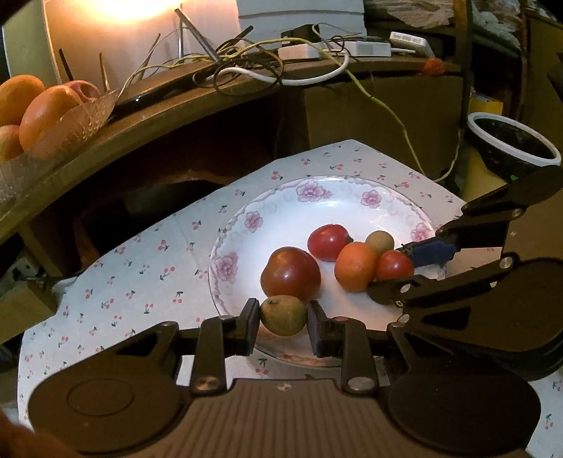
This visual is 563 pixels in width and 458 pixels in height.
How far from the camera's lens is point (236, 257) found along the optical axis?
0.217 meters

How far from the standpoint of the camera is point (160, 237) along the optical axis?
280mm

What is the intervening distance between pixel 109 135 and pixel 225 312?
21.7 centimetres

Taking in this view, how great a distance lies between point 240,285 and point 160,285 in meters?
0.091

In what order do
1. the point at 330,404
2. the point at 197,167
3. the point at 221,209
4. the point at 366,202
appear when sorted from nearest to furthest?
the point at 330,404 < the point at 366,202 < the point at 221,209 < the point at 197,167

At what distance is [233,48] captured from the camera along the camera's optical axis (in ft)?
1.212

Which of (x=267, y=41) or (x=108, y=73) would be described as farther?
(x=108, y=73)

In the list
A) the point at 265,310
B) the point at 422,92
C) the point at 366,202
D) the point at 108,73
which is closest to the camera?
the point at 265,310

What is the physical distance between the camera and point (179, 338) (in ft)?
0.293

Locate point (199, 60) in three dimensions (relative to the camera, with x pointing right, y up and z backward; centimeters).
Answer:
(-15.3, 33.5, -37.4)

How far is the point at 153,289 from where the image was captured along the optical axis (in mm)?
230

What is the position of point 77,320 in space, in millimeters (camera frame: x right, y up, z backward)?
(-225, -83, -213)

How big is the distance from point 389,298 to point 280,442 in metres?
0.134

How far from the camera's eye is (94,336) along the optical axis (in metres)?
0.198

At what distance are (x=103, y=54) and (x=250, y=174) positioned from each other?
1.663ft

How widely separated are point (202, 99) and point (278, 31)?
1.462ft

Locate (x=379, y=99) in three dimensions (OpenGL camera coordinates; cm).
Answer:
(15.1, 22.5, -34.5)

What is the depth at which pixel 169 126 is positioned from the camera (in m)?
0.237

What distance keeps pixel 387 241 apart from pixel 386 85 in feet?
0.995

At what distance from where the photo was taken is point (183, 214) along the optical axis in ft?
0.987

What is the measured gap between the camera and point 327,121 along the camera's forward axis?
339 mm

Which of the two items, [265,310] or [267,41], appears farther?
[267,41]
